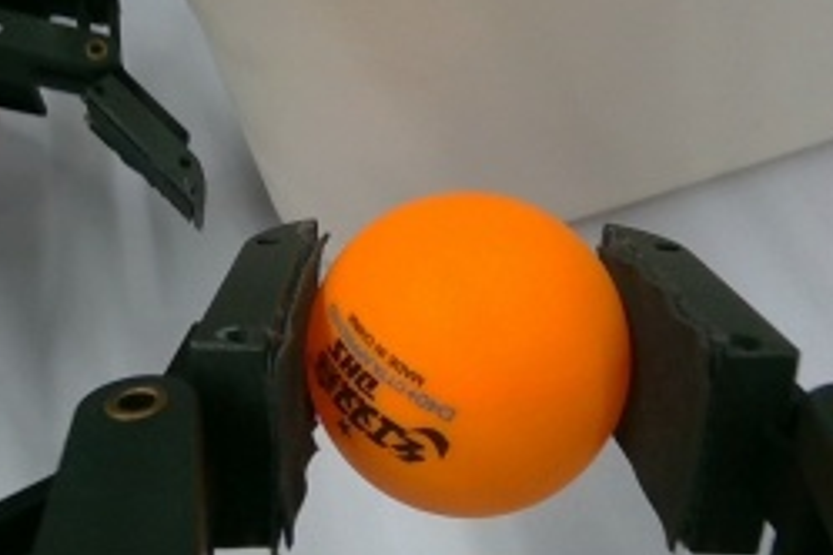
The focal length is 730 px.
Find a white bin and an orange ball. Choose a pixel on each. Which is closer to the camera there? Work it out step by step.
White bin: pixel (563, 15), depth ≈ 13.9 cm
Orange ball: pixel (470, 332), depth ≈ 6.8 cm
Compare the depths: 6.8 < 13.9
Closer to the camera: orange ball
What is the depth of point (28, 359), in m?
0.224
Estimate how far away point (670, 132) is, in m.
0.197
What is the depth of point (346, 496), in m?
0.199
